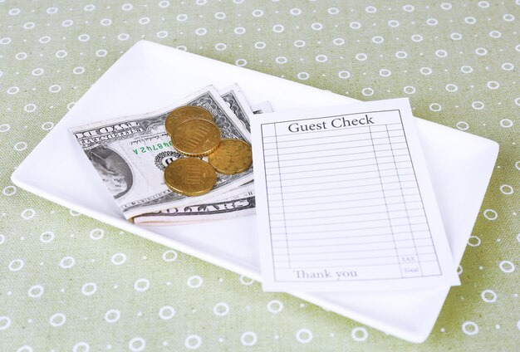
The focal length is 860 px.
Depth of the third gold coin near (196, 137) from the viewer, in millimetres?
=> 397 mm
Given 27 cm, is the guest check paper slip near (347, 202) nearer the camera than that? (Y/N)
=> N
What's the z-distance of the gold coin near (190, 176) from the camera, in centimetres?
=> 38.2 cm
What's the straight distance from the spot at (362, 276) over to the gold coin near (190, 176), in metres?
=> 0.090 m
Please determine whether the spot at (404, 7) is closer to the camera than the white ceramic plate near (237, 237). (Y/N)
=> N
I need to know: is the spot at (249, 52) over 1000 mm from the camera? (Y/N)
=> N
